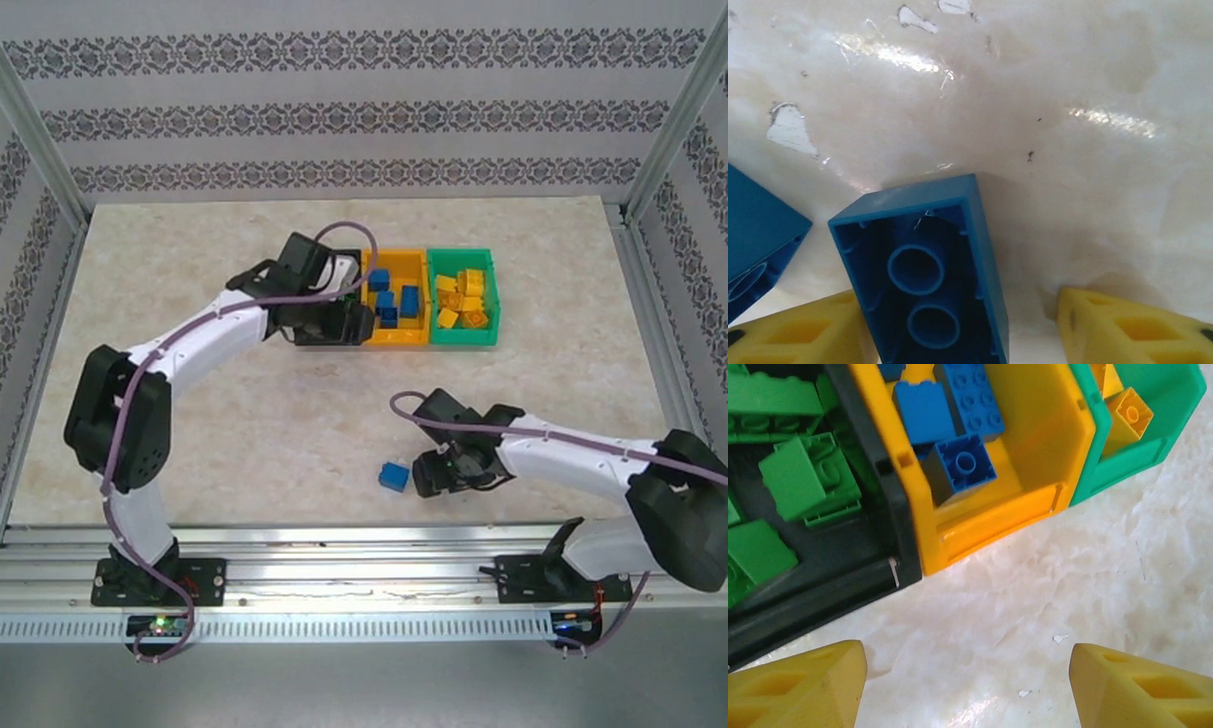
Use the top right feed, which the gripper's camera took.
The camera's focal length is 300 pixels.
Where along the depth axis is pixel x=744, y=79, counting from the camera (metres)? 0.082 metres
If I'm looking through this camera, how far away is the upturned blue lego at x=926, y=274 (metres)? 0.075 metres
Depth estimate for pixel x=1035, y=319, please. Answer in metres. 0.093 metres
